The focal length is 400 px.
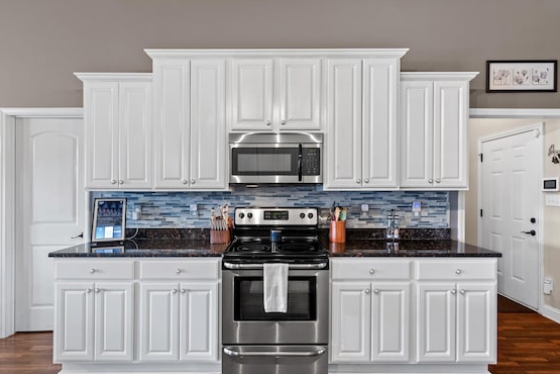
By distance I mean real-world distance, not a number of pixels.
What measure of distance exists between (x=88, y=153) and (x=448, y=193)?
3194 mm

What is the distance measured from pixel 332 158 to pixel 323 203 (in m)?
0.55

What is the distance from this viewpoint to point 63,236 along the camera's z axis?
386 centimetres

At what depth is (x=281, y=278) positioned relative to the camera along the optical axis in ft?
9.35

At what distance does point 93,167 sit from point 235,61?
147 cm

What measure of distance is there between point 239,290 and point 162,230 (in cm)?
115

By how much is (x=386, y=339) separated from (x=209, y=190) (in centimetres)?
179

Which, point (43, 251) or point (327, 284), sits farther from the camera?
point (43, 251)

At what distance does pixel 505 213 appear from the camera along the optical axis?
5150mm

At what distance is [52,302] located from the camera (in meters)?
3.86

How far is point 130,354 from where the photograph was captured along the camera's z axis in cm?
294

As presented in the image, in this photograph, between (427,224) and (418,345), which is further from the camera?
(427,224)

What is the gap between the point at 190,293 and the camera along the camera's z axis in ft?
9.65

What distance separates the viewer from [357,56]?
3.29 meters

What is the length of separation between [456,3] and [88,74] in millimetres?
3329

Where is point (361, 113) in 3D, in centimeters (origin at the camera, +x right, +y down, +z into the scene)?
(67, -60, 331)

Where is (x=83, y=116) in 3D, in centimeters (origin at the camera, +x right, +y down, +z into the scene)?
(-174, -62, 353)

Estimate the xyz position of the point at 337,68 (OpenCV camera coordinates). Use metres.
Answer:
(0.47, -0.97, 3.30)

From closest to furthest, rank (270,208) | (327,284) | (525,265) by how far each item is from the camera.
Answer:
(327,284), (270,208), (525,265)

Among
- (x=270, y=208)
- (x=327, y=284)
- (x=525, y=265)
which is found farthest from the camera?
(x=525, y=265)

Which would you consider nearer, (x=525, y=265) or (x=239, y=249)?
(x=239, y=249)

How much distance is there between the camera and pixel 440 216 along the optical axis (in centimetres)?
374

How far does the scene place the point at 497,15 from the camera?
377 centimetres
